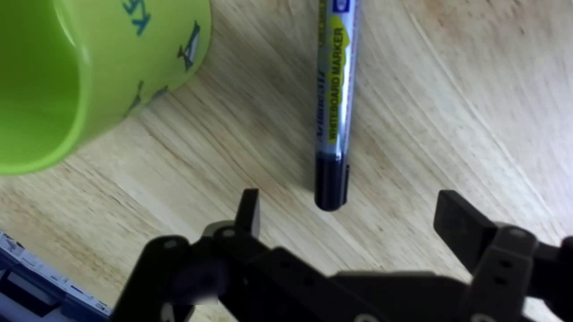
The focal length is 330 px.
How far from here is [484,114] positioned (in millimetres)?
168

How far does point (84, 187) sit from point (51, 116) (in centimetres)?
11.4

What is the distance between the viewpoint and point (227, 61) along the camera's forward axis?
0.572 ft

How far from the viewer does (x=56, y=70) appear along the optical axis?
0.523 feet

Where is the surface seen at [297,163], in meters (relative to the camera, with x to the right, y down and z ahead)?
(0.006, 0.000, 0.197)

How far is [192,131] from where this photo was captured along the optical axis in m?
0.197

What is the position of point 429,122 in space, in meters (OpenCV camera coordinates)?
(0.075, -0.021, 0.174)

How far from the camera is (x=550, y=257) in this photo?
111 mm

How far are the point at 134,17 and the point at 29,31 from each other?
0.089m

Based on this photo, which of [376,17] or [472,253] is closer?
[472,253]

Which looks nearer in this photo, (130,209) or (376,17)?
(376,17)

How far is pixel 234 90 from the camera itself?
18.1cm

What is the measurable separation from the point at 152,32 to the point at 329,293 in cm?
10.0

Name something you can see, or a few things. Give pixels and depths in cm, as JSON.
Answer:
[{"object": "black marker", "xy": [337, 112], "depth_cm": 16.0}]

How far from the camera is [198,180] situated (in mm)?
214

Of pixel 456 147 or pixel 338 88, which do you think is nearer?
pixel 338 88

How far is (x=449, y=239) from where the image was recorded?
147 millimetres

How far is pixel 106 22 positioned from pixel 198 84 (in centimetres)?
9.3
